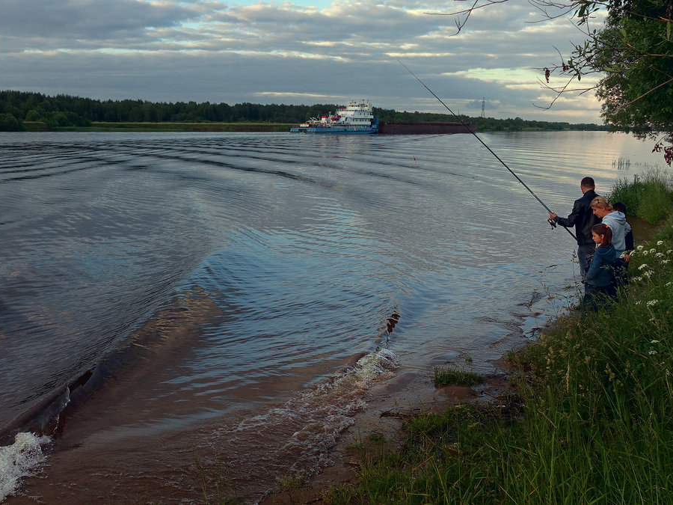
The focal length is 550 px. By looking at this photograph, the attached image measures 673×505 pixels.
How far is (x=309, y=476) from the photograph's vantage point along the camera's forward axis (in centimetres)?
495

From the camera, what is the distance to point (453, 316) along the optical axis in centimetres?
995

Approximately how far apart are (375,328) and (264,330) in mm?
1893

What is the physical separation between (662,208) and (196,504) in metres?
16.9

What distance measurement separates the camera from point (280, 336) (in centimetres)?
911

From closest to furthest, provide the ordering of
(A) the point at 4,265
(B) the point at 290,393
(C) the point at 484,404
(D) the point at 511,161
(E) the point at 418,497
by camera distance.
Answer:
(E) the point at 418,497 < (C) the point at 484,404 < (B) the point at 290,393 < (A) the point at 4,265 < (D) the point at 511,161

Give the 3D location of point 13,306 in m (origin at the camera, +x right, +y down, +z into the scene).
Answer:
(-6.28, 1.04, 10.62)

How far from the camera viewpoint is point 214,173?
38.1m

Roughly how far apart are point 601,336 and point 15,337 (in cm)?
870

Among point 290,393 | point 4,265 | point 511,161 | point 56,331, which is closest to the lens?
point 290,393

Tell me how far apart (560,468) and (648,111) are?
14505 mm

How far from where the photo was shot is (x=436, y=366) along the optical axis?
7.53 metres

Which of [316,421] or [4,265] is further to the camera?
[4,265]

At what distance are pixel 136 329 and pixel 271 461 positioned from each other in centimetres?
497

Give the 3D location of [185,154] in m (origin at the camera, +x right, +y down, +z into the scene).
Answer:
(-15.38, -9.94, 55.96)

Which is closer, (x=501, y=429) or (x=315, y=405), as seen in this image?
(x=501, y=429)

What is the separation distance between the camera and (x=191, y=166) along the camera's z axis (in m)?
43.1

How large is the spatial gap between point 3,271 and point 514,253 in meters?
13.0

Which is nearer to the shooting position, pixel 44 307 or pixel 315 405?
pixel 315 405

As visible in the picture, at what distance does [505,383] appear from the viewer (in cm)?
665

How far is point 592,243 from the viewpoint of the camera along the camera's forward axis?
9.12 meters

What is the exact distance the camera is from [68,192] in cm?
2701

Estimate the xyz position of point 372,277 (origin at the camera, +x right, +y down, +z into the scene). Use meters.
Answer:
(0.83, 0.58, 12.78)
